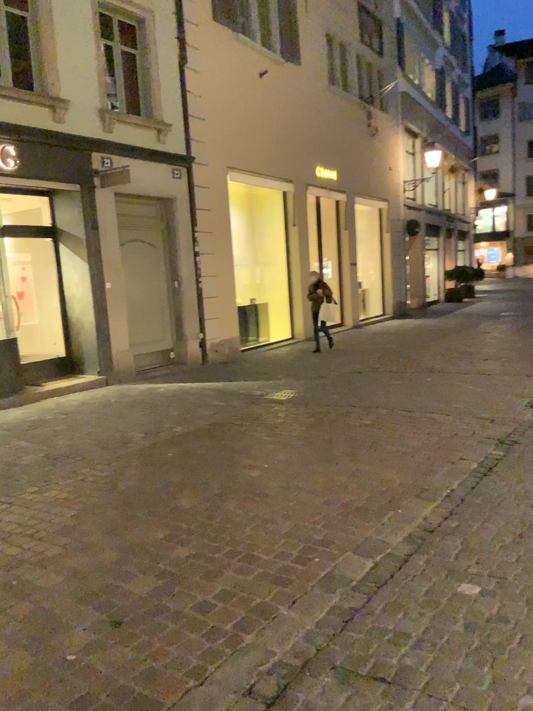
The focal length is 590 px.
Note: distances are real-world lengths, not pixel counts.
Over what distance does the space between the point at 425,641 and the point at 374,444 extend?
8.77ft

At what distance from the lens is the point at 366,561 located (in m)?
2.84

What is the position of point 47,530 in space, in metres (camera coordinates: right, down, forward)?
(-1.27, 1.06, 3.42)

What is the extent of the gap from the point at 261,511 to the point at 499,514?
1364 mm

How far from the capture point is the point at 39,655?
2221 millimetres

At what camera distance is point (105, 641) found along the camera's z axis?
2.29 meters

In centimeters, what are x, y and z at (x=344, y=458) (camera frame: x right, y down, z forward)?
(60, 84, 448)

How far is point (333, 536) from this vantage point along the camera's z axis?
10.3 ft

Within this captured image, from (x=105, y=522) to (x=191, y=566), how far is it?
2.79 feet

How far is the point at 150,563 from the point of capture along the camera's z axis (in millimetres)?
2912

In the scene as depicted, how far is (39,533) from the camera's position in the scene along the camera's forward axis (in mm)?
3383

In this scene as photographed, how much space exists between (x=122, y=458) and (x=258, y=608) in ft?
8.35

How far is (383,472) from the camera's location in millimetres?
4125

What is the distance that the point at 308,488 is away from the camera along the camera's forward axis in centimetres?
386

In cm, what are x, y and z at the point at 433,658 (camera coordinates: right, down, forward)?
(59, 109, 207)

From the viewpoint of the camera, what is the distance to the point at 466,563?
2750 millimetres
